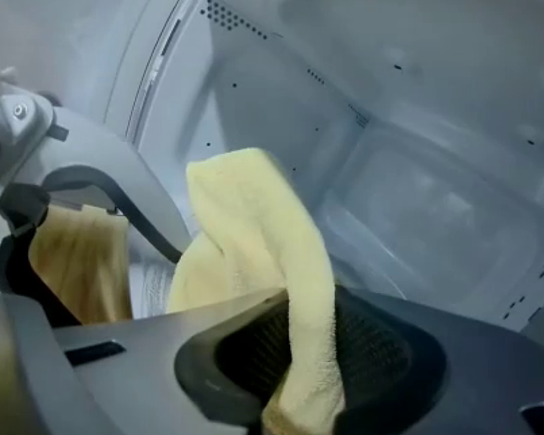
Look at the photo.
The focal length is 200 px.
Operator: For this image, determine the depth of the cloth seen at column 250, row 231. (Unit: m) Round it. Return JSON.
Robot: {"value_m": 0.12}
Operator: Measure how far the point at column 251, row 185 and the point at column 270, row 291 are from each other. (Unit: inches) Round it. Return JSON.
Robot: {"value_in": 2}
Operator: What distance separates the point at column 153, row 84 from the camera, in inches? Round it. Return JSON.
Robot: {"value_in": 5}
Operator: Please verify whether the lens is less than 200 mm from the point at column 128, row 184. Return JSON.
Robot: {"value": true}
